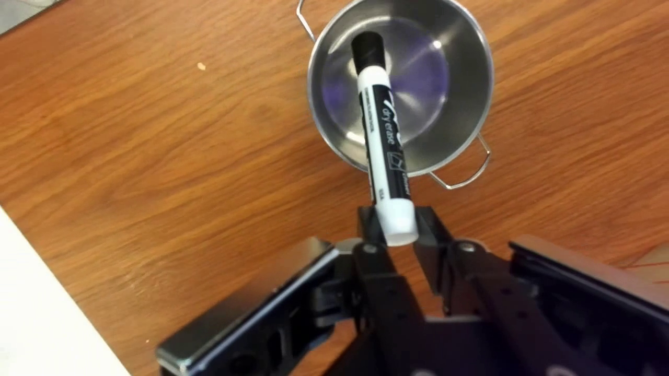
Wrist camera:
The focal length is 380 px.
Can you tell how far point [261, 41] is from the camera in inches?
approximately 10.1 in
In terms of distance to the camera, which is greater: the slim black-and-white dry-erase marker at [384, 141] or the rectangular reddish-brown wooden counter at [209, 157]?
the rectangular reddish-brown wooden counter
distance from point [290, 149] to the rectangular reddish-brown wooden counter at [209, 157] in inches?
approximately 2.3 in
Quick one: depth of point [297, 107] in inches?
approximately 10.6 in
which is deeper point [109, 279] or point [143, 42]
point [109, 279]
